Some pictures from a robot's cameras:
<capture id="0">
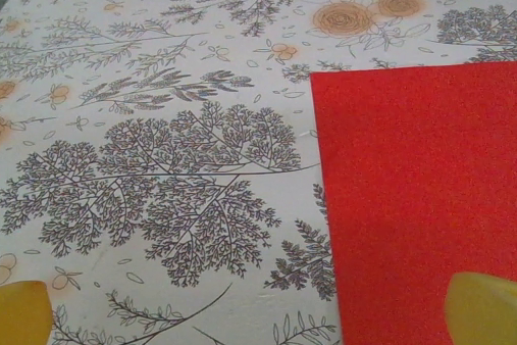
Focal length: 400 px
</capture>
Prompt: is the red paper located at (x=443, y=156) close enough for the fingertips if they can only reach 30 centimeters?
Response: yes

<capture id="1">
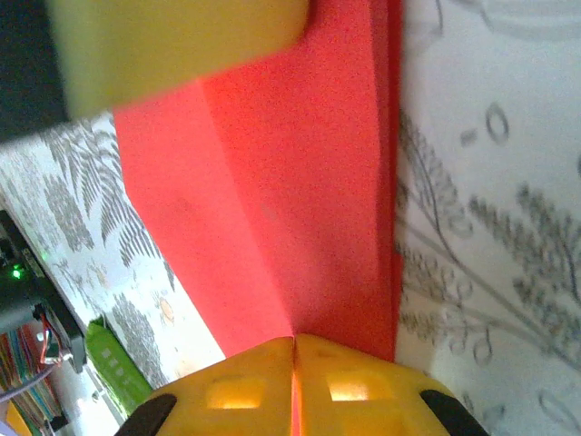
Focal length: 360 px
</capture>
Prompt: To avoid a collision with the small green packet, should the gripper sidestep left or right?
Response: right

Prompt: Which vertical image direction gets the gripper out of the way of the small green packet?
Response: up

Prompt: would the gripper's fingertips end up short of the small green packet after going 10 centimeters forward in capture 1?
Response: no

